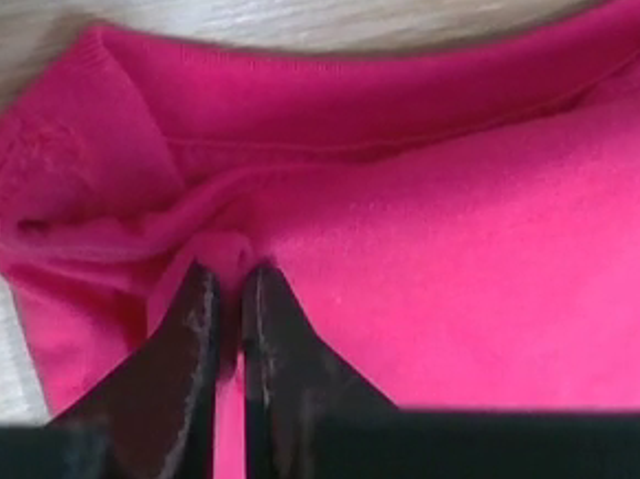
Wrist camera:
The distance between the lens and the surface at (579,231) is 19.8 cm.
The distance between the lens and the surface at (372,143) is 17.4 cm.
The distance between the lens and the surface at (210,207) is 15.6 cm.
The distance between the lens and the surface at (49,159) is 13.7 cm.
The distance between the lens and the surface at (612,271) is 21.5 cm.
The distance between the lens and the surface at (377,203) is 16.6 cm.
